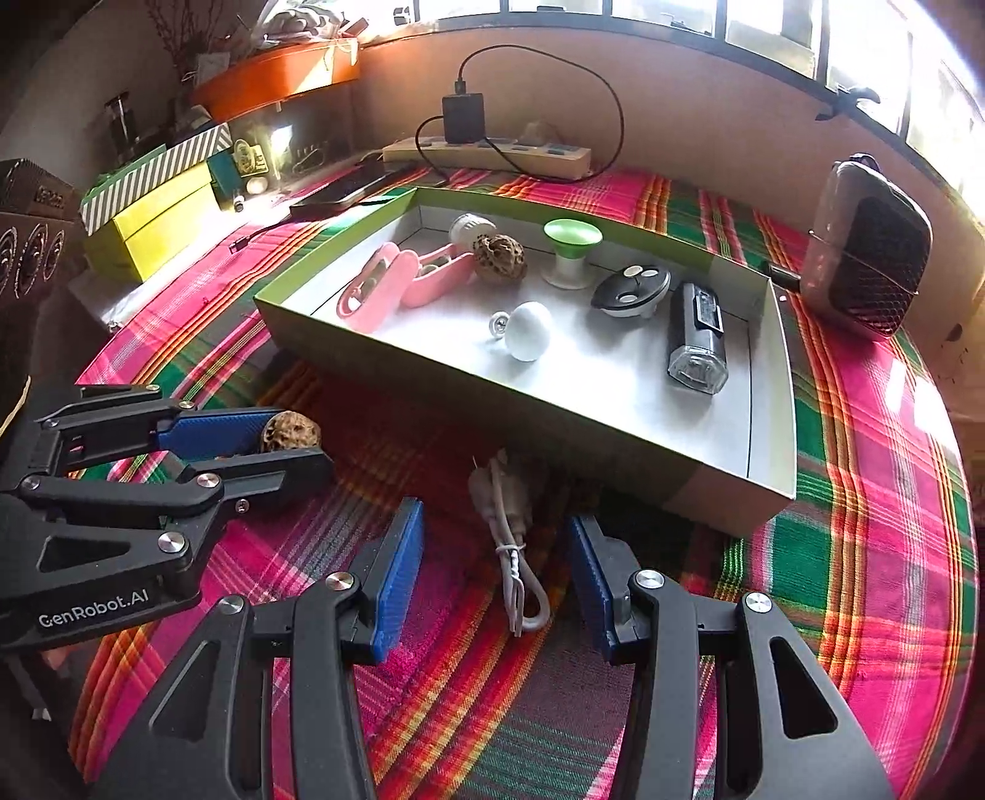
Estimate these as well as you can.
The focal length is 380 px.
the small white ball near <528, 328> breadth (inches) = 0.8
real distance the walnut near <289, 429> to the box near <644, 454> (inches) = 4.7
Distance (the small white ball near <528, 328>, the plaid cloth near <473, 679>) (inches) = 5.2
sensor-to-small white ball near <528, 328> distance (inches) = 6.0
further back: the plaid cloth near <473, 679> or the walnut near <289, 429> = walnut
